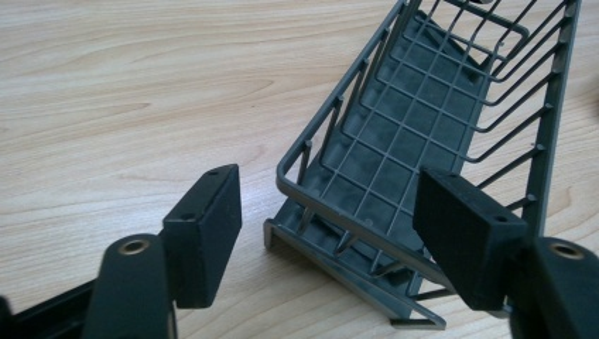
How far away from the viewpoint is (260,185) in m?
0.215

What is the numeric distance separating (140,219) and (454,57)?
11.92 inches

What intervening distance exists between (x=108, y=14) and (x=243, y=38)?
0.122 meters

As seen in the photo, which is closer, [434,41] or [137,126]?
[137,126]

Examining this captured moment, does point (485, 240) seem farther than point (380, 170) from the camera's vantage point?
No

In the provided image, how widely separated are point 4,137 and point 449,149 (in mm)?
316

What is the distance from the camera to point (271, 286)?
186 mm

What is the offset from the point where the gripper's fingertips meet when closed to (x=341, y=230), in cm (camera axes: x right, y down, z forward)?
(1.7, 3.2, 8.6)

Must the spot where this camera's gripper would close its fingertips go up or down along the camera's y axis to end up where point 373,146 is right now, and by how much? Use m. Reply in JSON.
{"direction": "up", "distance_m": 0.025}

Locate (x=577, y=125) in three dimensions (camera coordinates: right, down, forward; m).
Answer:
(0.256, -0.041, 0.281)

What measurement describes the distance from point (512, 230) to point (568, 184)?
251mm

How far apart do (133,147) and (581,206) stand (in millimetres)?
343

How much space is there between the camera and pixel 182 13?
0.285 metres

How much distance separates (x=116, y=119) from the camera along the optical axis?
22.5 cm

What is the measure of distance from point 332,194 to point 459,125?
0.133 m

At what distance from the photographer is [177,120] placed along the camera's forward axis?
0.231 metres

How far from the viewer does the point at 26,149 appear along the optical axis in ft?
0.676

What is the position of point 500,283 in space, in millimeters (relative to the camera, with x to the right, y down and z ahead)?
(46, 26, 69)

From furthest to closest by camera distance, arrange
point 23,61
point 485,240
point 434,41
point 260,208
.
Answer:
point 434,41 → point 23,61 → point 260,208 → point 485,240

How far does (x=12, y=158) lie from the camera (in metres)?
0.202

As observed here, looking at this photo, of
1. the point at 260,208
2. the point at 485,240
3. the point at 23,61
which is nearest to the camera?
the point at 485,240

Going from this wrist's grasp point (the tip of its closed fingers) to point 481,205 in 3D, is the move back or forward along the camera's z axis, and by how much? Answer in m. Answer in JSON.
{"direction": "back", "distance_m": 0.039}

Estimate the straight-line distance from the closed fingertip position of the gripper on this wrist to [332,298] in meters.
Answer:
0.103

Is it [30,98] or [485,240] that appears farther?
[30,98]

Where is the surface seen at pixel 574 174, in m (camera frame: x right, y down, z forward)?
(0.229, 0.004, 0.253)

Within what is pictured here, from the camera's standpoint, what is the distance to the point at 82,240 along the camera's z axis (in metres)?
0.184

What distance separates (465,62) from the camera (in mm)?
291
